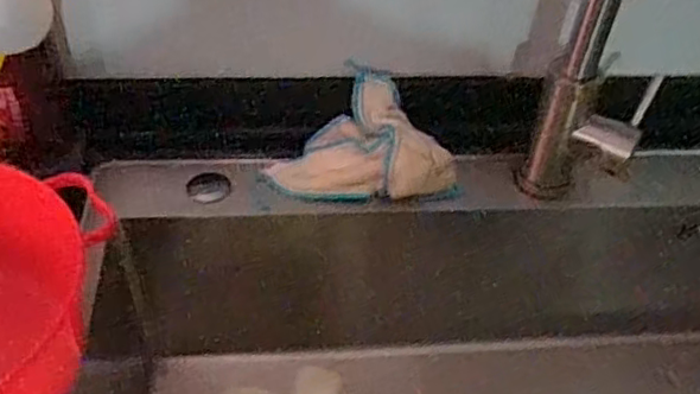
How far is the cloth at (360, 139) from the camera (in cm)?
65.1
